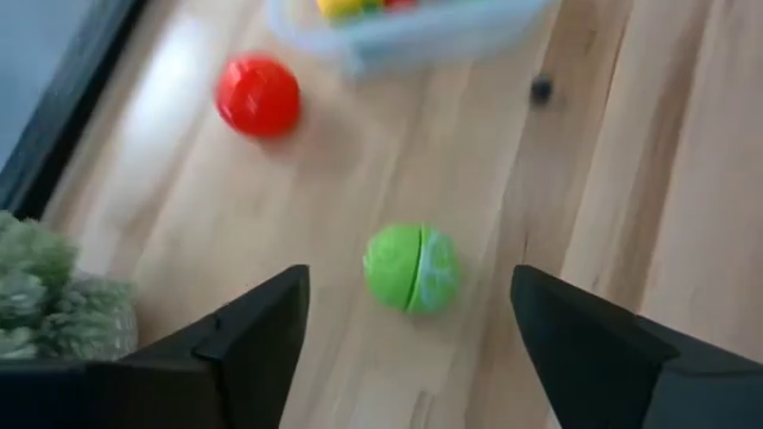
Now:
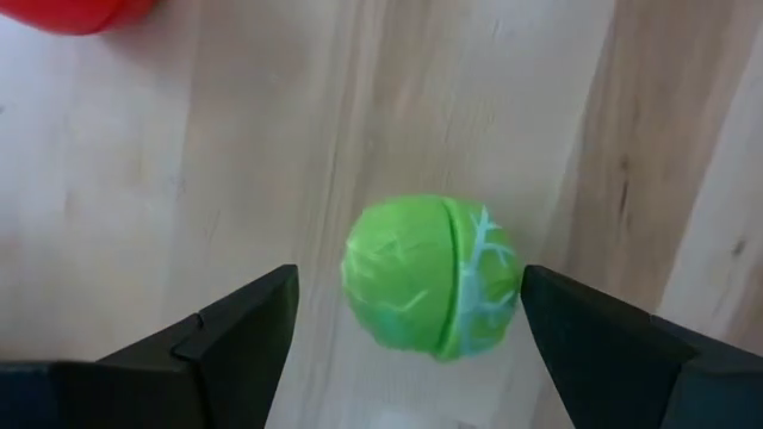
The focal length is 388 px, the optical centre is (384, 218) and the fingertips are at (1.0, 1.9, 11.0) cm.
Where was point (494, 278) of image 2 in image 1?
[439, 257]
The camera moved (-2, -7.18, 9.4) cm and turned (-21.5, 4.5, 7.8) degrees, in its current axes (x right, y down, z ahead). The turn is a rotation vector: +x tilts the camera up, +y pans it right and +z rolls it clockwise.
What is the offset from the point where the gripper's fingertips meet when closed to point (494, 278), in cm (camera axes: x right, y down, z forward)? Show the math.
Match in image 1: (439, 257)
Lens distortion: small
Corrected for the turn = (439, 257) rotated by (21.5, -4.5, -7.8) degrees = (404, 103)
Disparity in y = 103 - 278 = -175 px
Pixels from centre = 103 - 218 = -115 px
Depth = (focal length * move down - pixels from centre * move ahead) / disparity = (388 * (-7.18) - (-115) * 9.4) / (-175) = (-2785.84 - (-1081)) / (-175) = -1704.84 / (-175) = 9.7 cm
Right of the camera = (x - centre x) * depth / focal length = (494 - 384) * 9.7 / 388 = 2.8 cm
Down from the camera = (y - centre y) * depth / focal length = (278 - 218) * 9.7 / 388 = 1.5 cm
Offset = (right, down, depth) - fingertips = (2.8, 1.5, 9.7) - (1.0, 1.9, 11.0) = (1.8, -0.4, -1.3) cm
Is that point where the fingertips would close? yes
